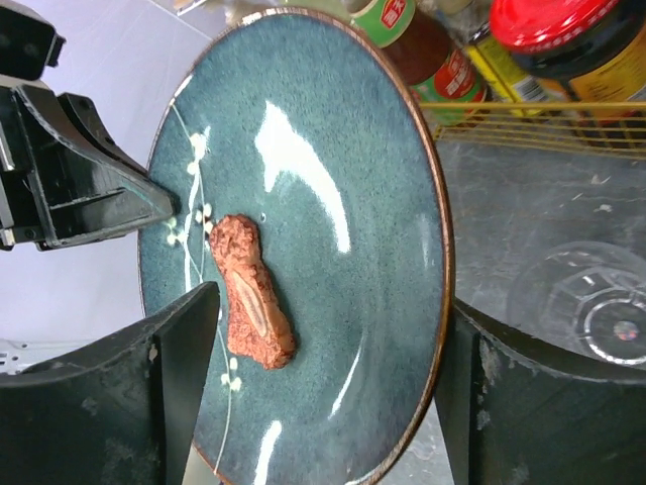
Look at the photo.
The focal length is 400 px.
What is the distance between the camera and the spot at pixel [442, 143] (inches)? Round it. 18 inches
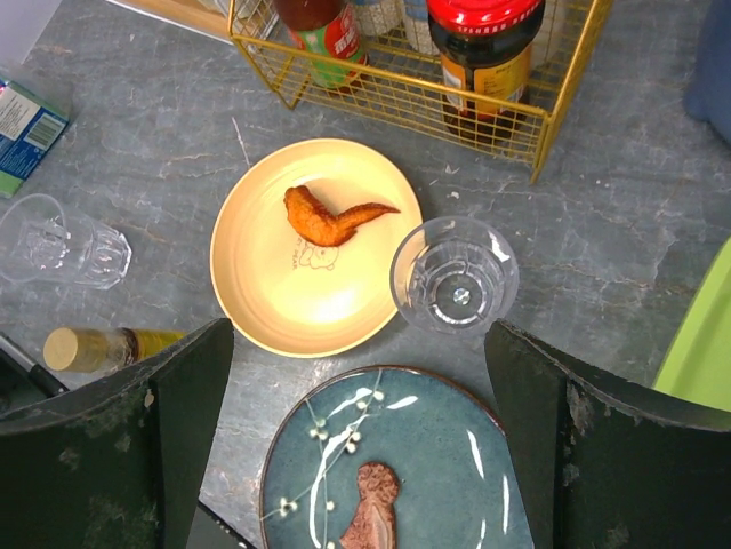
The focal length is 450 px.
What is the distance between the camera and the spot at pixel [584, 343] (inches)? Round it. 14 inches
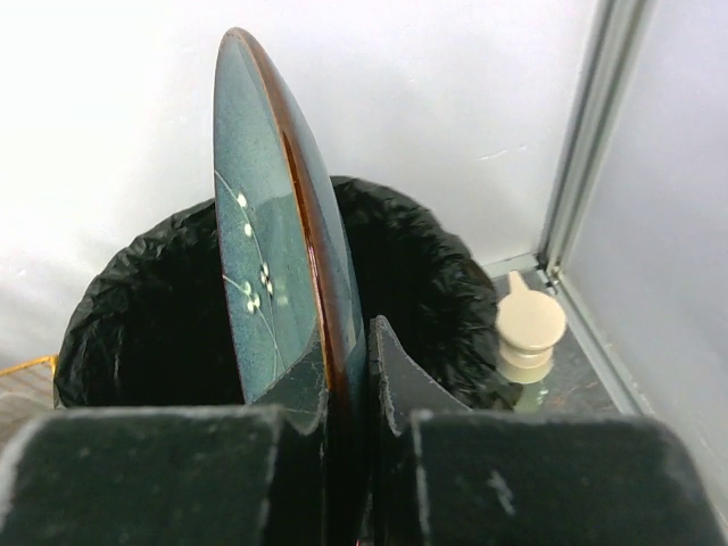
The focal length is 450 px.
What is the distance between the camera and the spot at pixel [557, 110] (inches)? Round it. 17 inches
